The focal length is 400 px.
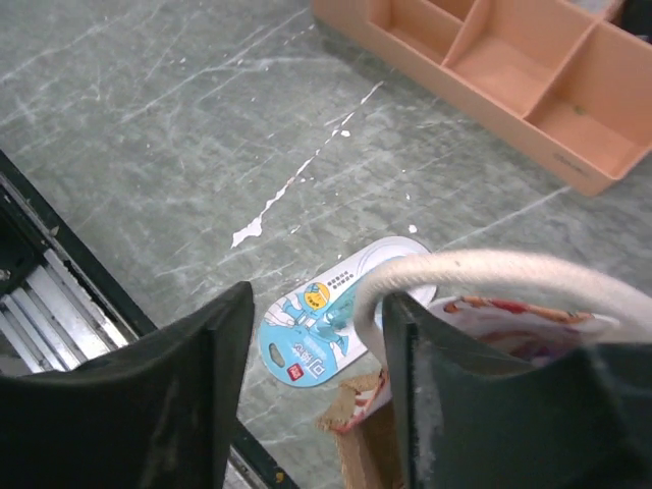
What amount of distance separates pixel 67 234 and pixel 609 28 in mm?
502

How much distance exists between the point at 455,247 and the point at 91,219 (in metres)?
0.36

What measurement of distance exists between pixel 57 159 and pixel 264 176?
0.24 m

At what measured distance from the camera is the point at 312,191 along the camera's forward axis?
14.69 inches

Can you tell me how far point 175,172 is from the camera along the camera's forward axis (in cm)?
40.3

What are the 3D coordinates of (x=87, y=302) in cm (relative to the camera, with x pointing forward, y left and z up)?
(38.9, 24.2, -5.9)

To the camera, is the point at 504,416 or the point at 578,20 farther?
the point at 578,20

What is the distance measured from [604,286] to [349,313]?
244mm

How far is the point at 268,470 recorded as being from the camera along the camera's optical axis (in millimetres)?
330

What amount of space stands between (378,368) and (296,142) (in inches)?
8.68

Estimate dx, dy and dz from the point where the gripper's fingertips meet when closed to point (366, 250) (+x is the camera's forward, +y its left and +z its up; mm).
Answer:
(200, -31, 9)

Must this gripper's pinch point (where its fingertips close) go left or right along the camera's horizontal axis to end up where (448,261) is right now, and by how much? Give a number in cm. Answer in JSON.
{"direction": "right", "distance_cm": 3.5}

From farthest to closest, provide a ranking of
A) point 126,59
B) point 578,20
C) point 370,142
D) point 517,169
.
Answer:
point 126,59
point 370,142
point 517,169
point 578,20

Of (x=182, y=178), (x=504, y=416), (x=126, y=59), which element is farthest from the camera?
(x=126, y=59)

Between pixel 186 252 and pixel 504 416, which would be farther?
pixel 186 252

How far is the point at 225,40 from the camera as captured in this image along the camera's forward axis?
427mm

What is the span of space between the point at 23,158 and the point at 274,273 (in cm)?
32.6

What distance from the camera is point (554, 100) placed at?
0.34m

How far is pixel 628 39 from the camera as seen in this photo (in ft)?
0.87

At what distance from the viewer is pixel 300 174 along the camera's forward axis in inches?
14.91

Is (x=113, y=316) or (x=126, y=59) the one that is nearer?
(x=113, y=316)

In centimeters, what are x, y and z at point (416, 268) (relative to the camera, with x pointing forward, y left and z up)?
(11.6, -2.4, -0.8)

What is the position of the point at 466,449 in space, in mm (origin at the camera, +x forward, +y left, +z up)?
(64, -21, -34)

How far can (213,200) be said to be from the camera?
1.276 ft

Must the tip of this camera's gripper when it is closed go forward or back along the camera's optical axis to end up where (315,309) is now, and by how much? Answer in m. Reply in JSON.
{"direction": "forward", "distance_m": 0.198}

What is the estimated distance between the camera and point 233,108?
1.335ft

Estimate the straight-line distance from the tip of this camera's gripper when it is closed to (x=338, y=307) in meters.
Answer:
0.19
